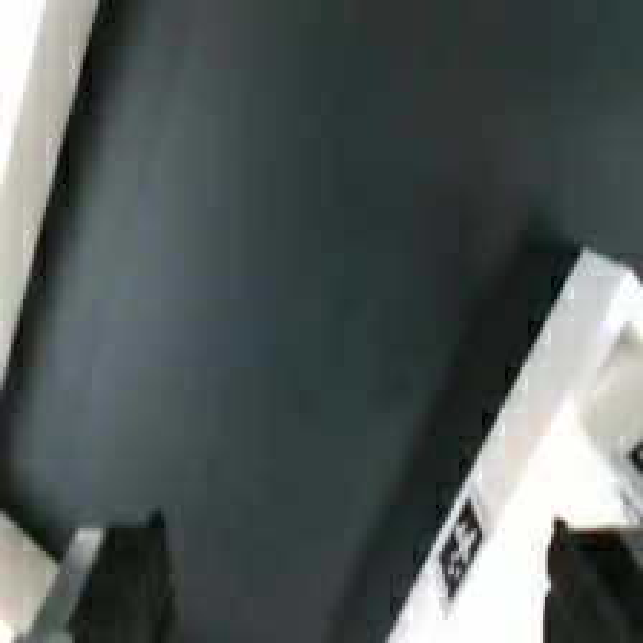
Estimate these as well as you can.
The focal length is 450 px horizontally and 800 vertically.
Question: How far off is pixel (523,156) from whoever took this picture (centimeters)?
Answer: 18

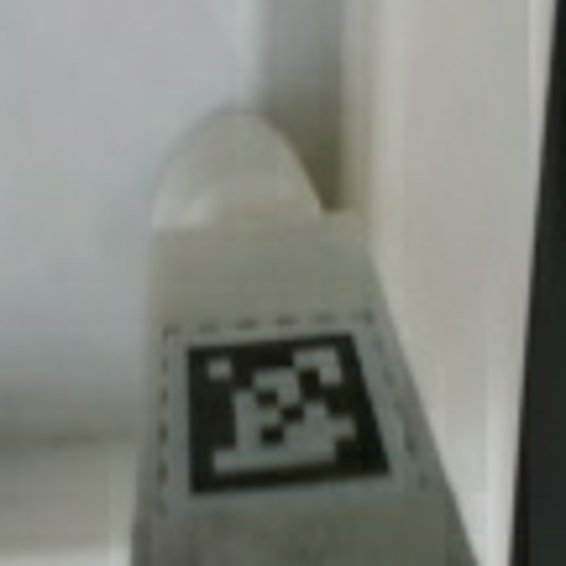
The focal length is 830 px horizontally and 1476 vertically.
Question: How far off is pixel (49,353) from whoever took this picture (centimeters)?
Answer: 15

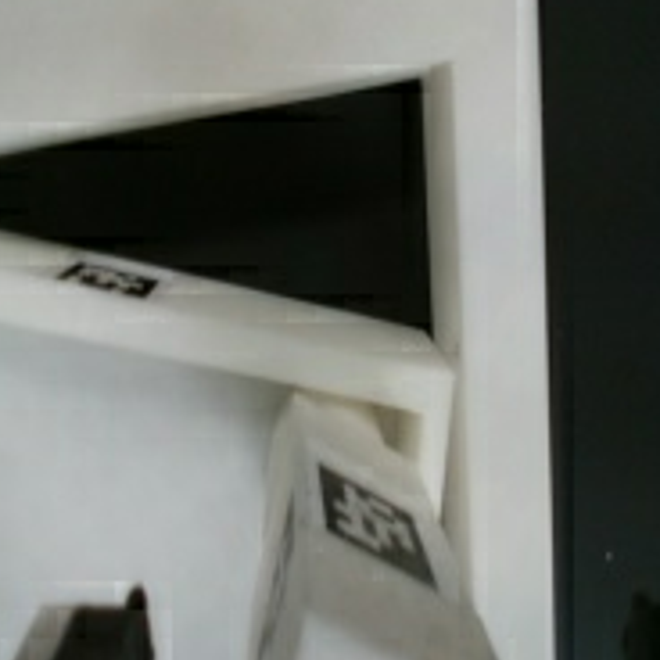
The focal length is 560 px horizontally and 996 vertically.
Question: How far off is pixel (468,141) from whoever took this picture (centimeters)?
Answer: 13

